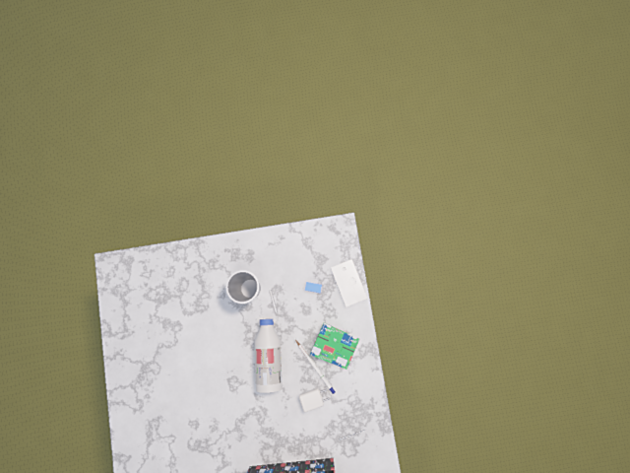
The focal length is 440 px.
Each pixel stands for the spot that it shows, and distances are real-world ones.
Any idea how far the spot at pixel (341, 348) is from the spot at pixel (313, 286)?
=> 14.8 cm.
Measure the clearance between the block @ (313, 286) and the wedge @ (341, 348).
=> 6.5 cm.
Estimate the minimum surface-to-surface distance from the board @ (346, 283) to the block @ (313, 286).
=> 3.2 cm.
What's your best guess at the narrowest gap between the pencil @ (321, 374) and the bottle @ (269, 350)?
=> 3.4 cm.
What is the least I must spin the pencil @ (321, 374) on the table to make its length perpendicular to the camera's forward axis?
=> 53 deg.
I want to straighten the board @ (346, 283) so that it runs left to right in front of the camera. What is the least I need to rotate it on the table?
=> 69 deg.
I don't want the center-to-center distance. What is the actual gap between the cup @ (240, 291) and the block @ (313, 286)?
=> 9.8 cm.
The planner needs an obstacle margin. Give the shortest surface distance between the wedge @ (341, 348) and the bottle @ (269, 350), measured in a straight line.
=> 6.3 cm.
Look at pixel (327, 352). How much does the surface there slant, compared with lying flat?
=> 22 deg.
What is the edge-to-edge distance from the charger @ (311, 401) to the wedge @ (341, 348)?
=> 5.4 cm.
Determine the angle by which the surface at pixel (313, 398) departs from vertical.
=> 89 deg.
